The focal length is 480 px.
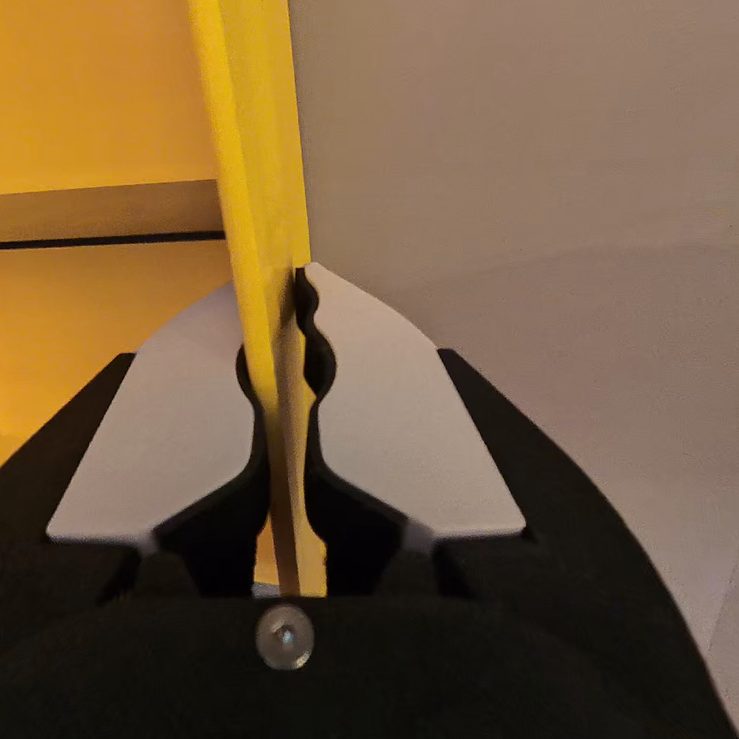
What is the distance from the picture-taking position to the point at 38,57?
0.140 m

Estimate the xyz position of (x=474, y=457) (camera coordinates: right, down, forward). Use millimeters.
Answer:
(15, 12, 81)

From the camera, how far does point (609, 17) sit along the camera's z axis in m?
0.136

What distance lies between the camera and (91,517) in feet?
0.211

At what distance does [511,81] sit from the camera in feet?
0.478

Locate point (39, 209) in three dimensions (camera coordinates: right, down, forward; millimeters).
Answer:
(-110, -53, 139)

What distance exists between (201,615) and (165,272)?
0.156 meters

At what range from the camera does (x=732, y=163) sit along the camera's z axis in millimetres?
155

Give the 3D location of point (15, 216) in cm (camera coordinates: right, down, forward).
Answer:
(-11.3, -4.9, 13.2)

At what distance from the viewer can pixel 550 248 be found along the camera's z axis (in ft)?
0.566

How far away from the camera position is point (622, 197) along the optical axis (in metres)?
0.162

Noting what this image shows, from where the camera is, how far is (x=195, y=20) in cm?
6.3

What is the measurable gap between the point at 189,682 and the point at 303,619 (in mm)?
12

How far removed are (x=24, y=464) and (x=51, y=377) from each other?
17.4 cm

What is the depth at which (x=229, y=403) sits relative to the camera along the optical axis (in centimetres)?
8.3
